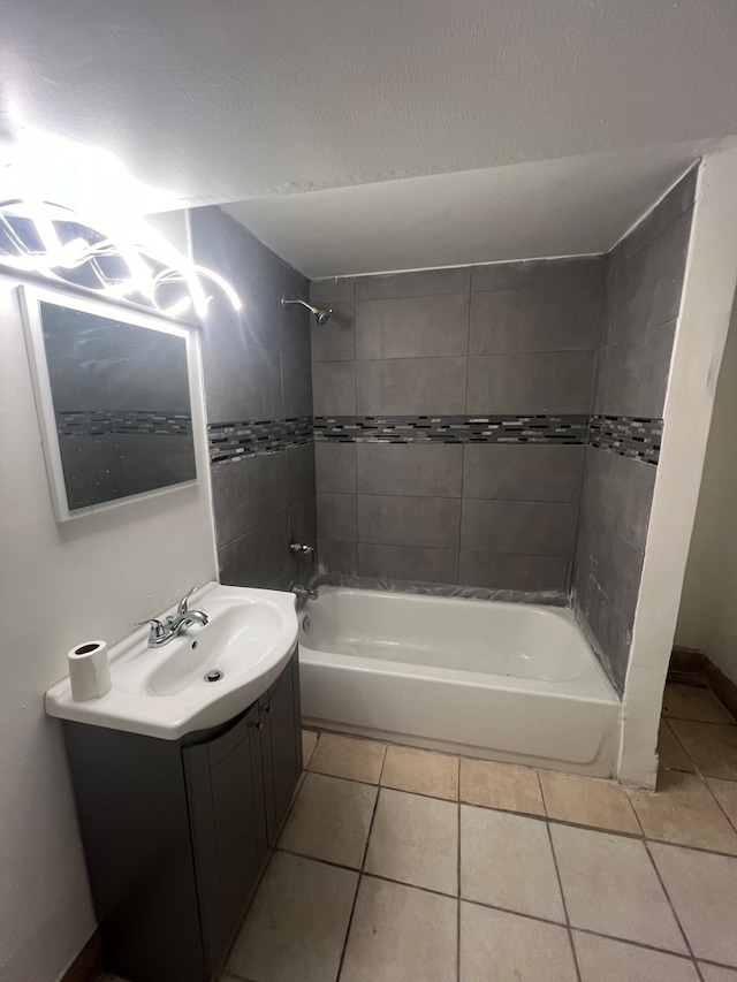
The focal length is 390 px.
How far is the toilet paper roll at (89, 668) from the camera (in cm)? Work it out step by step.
Edge pixels: (89, 641), (89, 701)
Physical span ~ 13.5 cm
Apparent span = 701 - 641 = 60 px
Distance = focal length * physical span / apparent span = 390 * 13.5 / 60 = 87.8 cm
